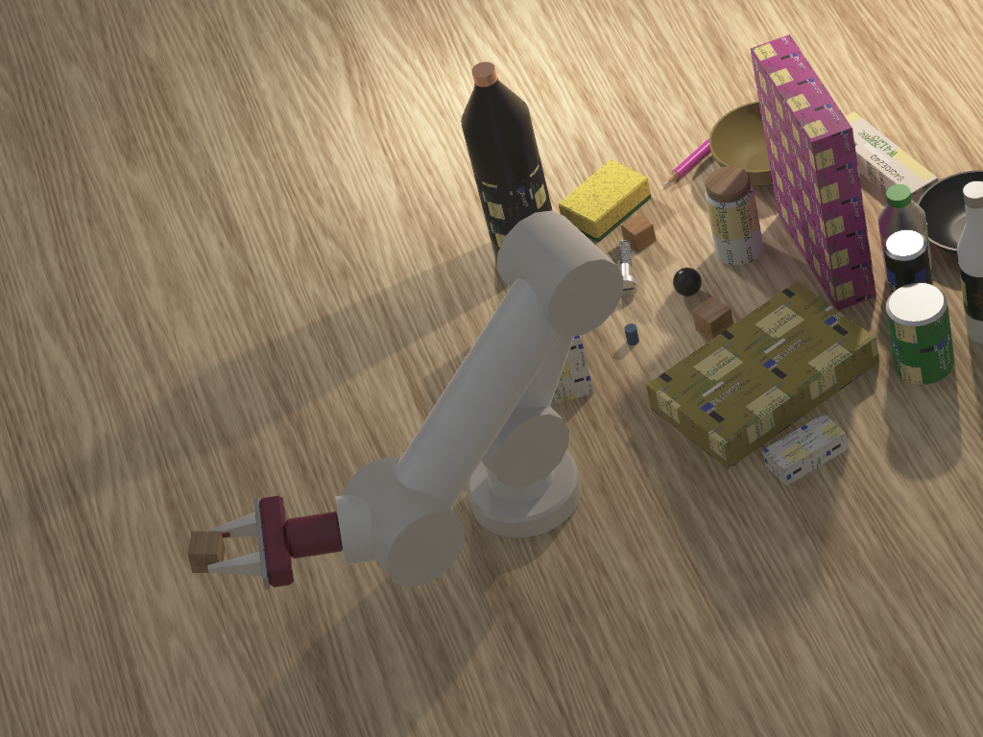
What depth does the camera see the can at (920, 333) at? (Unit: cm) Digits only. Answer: 380
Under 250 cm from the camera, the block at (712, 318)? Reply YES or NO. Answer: NO
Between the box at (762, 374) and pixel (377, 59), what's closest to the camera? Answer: box at (762, 374)
